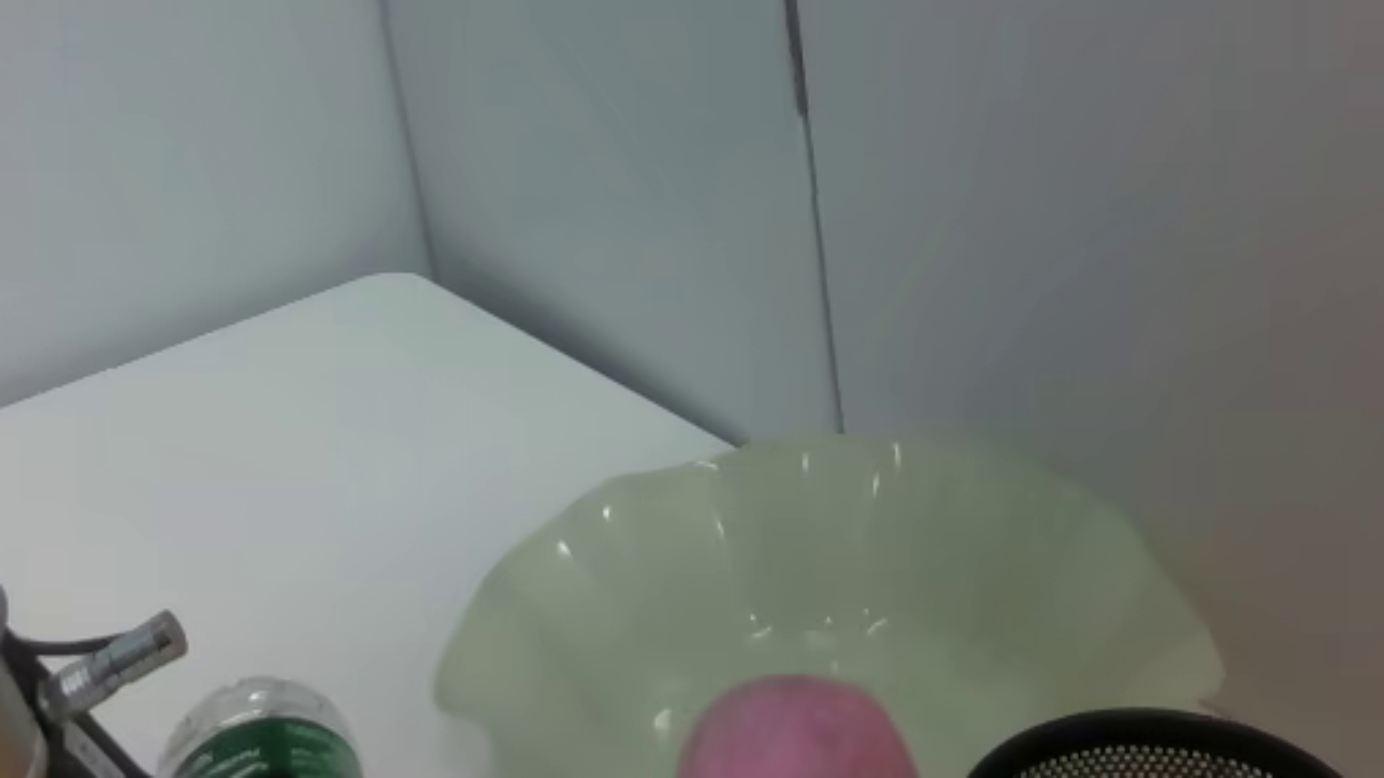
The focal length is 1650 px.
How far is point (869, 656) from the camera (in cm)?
54.8
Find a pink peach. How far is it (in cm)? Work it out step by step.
Pixel: (803, 752)
Edges: (689, 739), (904, 739)
Apparent size = 904 - 689 = 215 px
Physical size: about 5.7 cm
Distance from the camera = focal length * physical size / apparent size = 1650 * 5.7 / 215 = 43.7 cm
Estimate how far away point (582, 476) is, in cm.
69.6
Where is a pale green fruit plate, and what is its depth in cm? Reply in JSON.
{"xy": [839, 588], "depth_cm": 56.1}
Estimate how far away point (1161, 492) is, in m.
0.490
